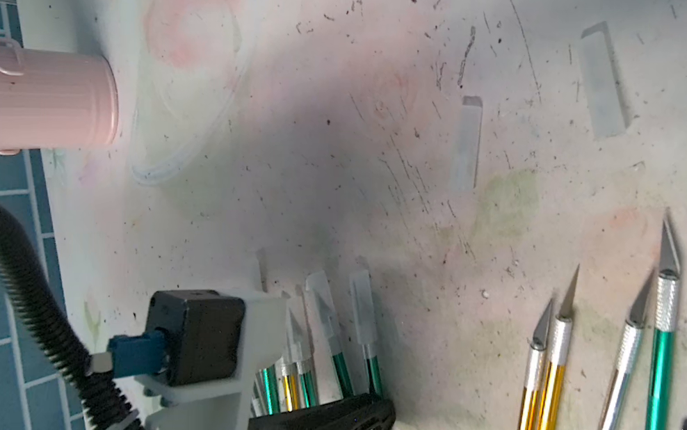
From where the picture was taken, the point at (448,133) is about 239 mm away.
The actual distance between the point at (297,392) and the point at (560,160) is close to 259 mm.
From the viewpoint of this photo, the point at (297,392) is 372 mm away.
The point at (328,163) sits 316 mm from the camera.
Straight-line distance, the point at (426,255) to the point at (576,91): 119 mm.
